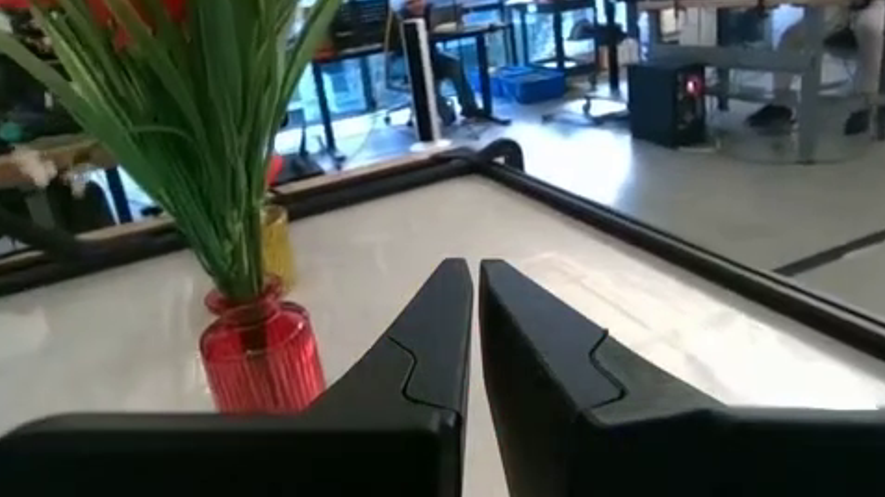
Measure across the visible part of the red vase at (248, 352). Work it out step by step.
Real span ≈ 5.2 cm
Endpoints: (201, 352), (318, 352)
Span in pixels = 318 − 201 = 117 px
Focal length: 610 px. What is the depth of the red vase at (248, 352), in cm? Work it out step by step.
Distance from the camera = focal length × real span ÷ span in pixels = 610 × 5.2 ÷ 117 = 27.1 cm
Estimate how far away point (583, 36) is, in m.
5.599
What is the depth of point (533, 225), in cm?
64.2
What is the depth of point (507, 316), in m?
0.082
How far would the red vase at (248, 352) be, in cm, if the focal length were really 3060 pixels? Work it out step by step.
Distance from the camera = focal length × real span ÷ span in pixels = 3060 × 5.2 ÷ 117 = 136.0 cm
